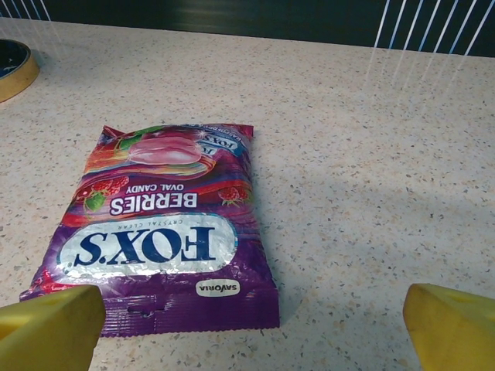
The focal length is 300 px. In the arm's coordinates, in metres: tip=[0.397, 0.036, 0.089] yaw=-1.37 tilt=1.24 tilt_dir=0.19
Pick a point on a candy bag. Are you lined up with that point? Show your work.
Candy bag: at (155, 232)
Where the gripper would land, going straight down: (251, 369)
Error right in the picture: about -0.053 m
Error up in the picture: about 0.062 m
Picture right, in the arm's axes = (cos(yaw), sin(yaw)) = (cos(-1.37), sin(-1.37)) = (0.199, -0.980)
Picture up, in the arm's axes = (-sin(yaw), cos(yaw)) = (0.980, 0.199)
Move = error right * picture right + error up * picture up = -0.053 * (0.199, -0.980) + 0.062 * (0.980, 0.199) = (0.050, 0.064) m
New position = tip + move = (0.397, 0.036) + (0.050, 0.064) = (0.447, 0.100) m
Distance to move = sqrt(0.050^2 + 0.064^2) = 0.081 m
Lined up (within 0.02 m)? 0.081 >= 0.02, so no
